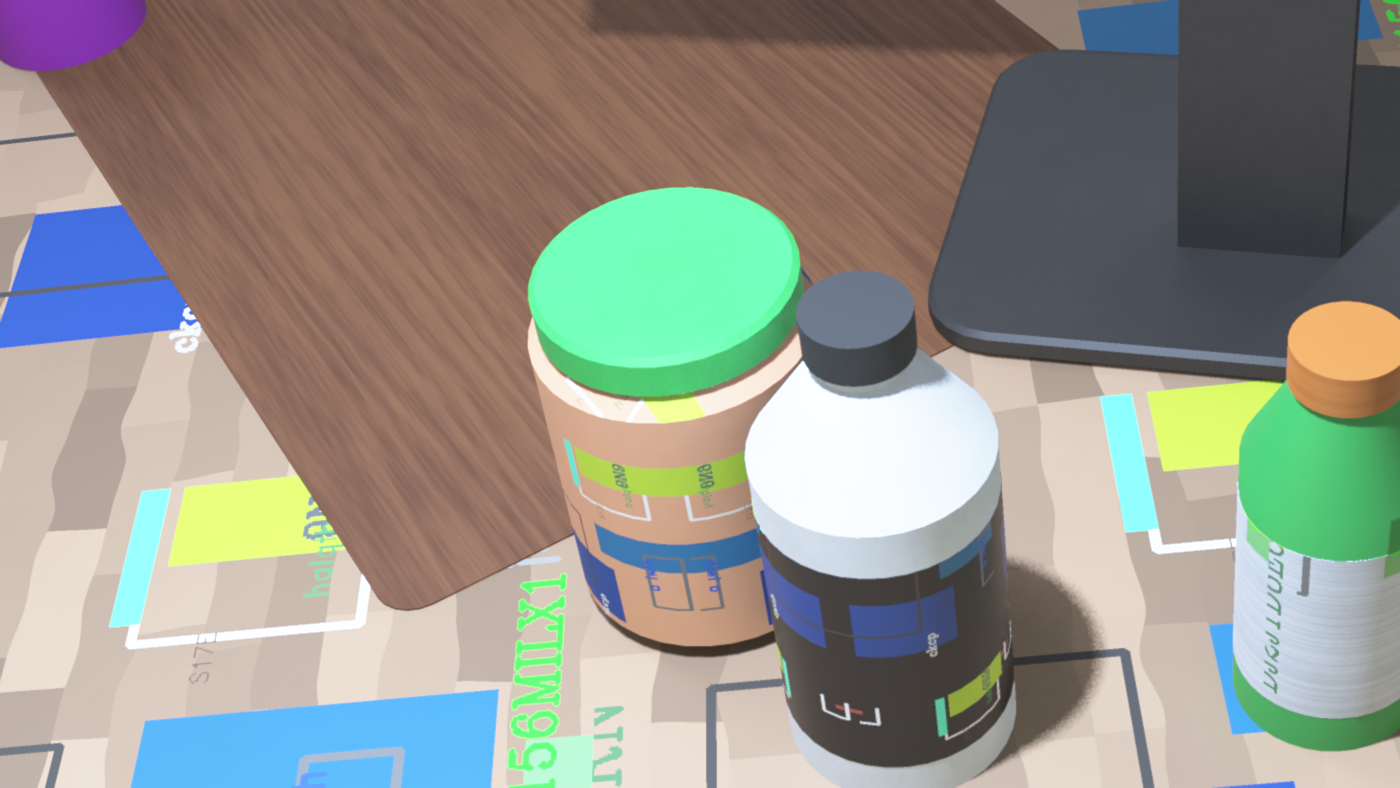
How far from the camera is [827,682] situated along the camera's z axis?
2.132 feet

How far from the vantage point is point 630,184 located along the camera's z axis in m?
0.91

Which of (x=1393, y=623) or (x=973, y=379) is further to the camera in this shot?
(x=973, y=379)

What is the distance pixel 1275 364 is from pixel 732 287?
0.696 feet

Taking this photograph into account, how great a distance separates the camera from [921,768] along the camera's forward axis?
66.7cm

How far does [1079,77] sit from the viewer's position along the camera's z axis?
90.0 centimetres

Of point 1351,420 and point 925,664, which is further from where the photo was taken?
point 925,664

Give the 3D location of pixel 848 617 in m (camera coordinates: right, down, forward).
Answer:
(0.040, 0.060, 0.625)

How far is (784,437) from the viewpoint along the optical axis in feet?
2.01

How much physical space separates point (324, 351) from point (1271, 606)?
1.218 ft

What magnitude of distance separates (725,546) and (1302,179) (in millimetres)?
245

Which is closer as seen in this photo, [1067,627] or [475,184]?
[1067,627]

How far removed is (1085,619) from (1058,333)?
11.9 centimetres

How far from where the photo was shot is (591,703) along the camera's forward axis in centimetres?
71.9

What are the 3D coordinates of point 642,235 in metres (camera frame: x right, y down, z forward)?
(-0.017, -0.046, 0.686)

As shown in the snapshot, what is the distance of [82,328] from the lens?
0.89 m

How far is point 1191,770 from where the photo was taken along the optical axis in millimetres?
671
